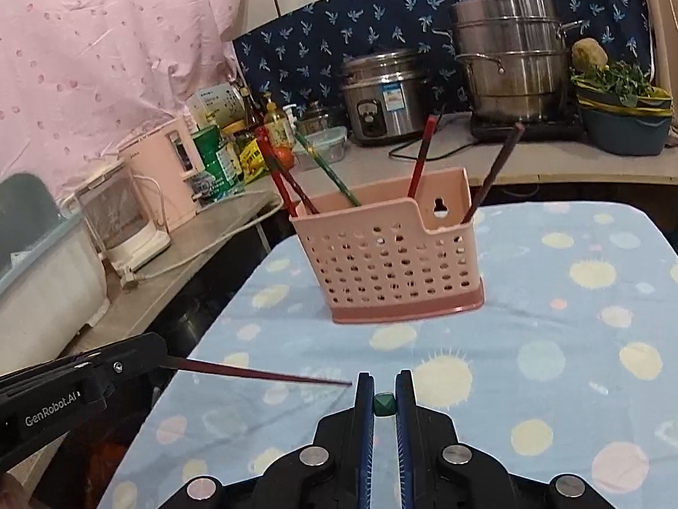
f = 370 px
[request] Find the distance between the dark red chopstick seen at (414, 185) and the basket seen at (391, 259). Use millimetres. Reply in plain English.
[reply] The distance separating the dark red chopstick seen at (414, 185) and the basket seen at (391, 259) is roughly 84 mm.
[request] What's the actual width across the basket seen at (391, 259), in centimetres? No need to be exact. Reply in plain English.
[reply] For the basket seen at (391, 259), the width is 18 cm.
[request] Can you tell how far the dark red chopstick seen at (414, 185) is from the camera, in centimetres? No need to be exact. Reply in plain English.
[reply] The estimated depth of the dark red chopstick seen at (414, 185) from the camera is 33 cm.
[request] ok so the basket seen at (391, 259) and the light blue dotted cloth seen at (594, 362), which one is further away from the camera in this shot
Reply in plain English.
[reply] Of the basket seen at (391, 259) and the light blue dotted cloth seen at (594, 362), the more remote from the camera is the basket.
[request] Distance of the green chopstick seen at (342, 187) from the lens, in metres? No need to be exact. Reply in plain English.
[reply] Seen from the camera, the green chopstick seen at (342, 187) lies at a depth of 0.39 m.
